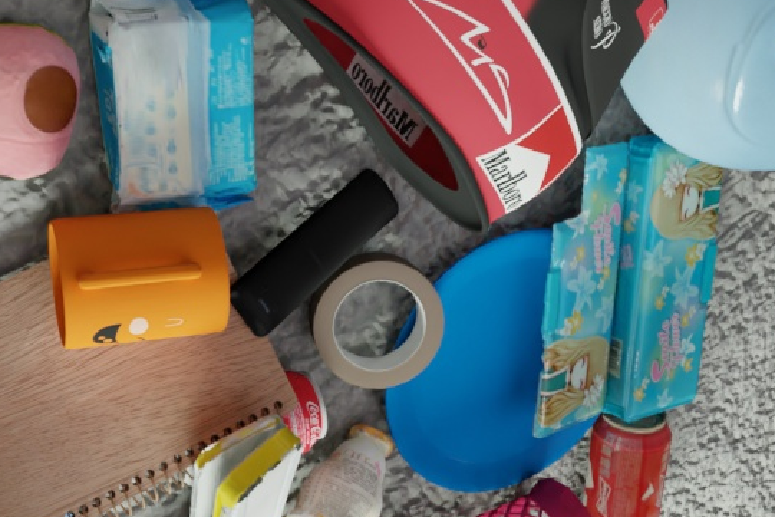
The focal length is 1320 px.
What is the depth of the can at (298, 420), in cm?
91.6
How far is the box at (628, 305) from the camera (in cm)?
102.3
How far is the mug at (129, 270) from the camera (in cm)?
77.7
